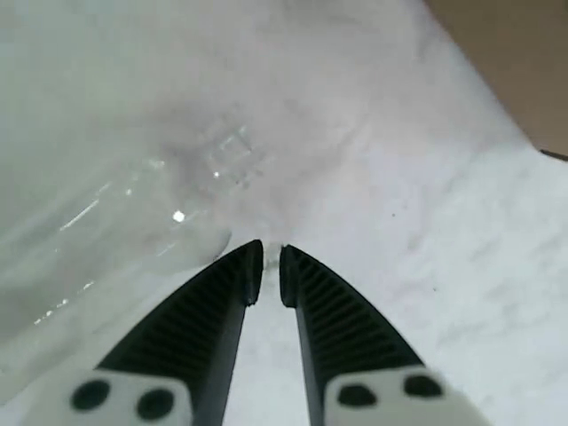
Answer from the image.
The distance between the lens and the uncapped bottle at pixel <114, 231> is 13.3 cm.
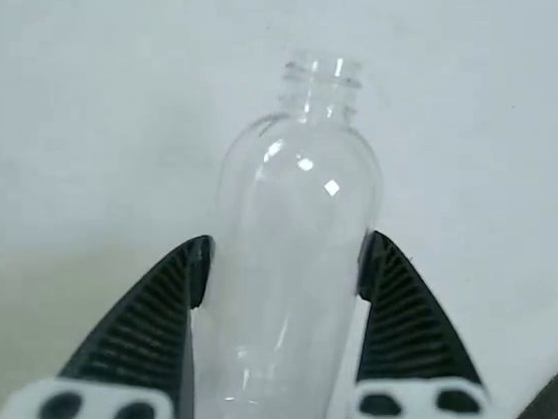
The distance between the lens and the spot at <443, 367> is 8.6 cm.
